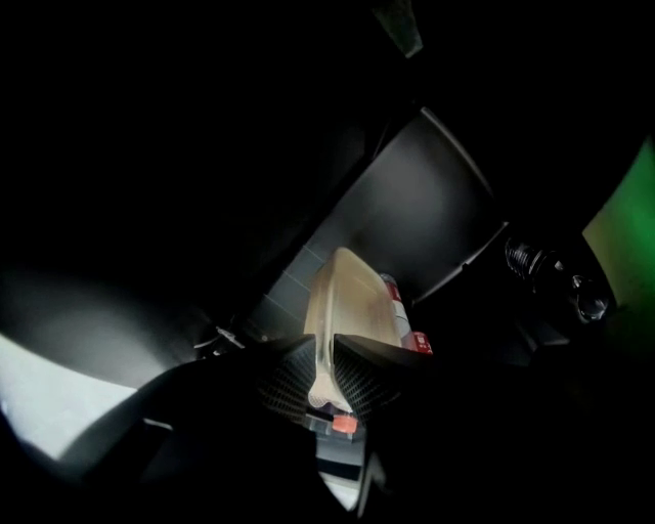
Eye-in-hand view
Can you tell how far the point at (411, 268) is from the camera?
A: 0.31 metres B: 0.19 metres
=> A: 0.31 metres
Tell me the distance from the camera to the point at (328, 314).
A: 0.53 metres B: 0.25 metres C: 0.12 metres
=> C: 0.12 metres
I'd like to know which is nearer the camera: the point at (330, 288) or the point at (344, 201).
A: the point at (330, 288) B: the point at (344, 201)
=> A: the point at (330, 288)
